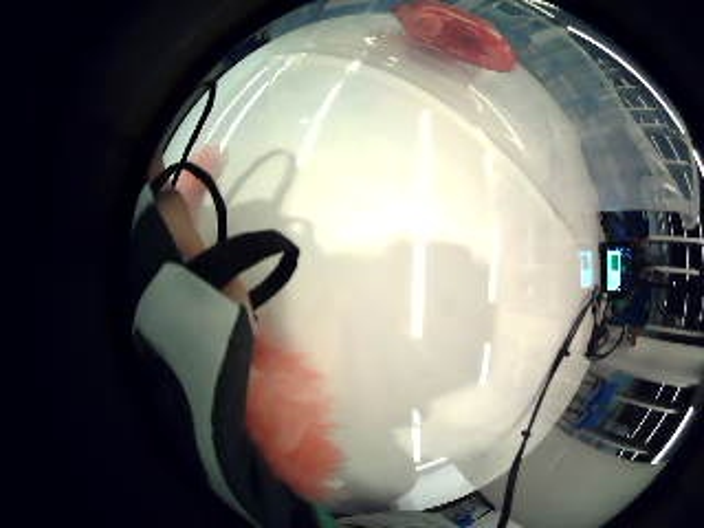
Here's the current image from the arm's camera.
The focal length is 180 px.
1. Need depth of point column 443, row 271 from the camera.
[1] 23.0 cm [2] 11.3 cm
2
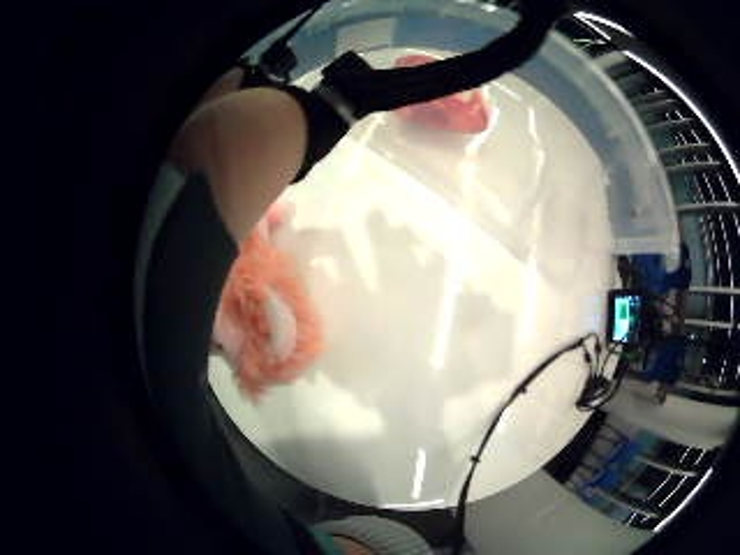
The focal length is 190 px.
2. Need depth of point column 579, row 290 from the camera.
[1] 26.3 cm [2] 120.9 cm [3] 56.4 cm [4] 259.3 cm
1
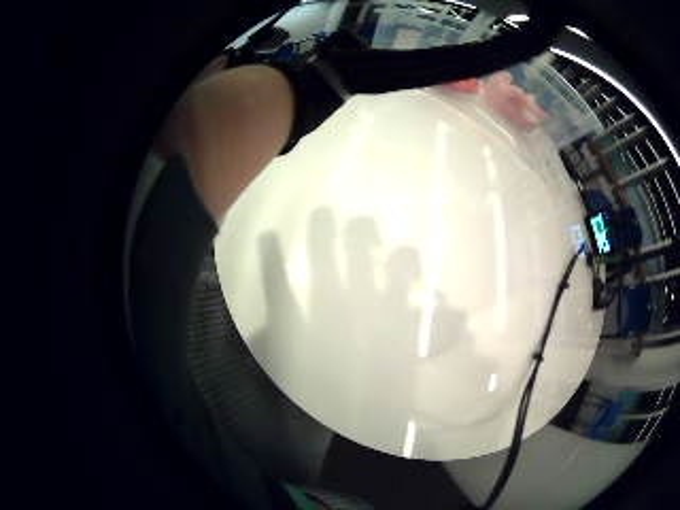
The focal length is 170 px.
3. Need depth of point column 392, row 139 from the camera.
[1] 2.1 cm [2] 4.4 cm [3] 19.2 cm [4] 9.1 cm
3
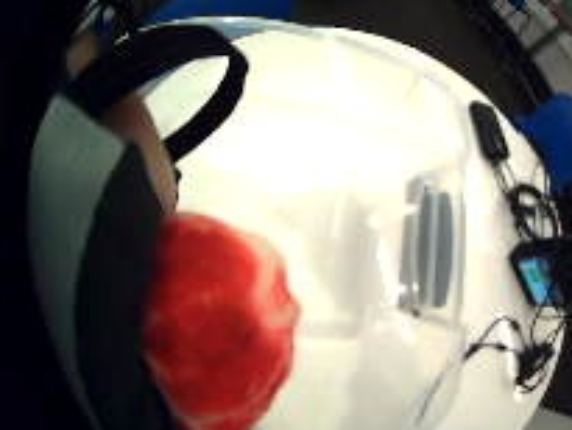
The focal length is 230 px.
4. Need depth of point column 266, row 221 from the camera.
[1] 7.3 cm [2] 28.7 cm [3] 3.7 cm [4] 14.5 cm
2
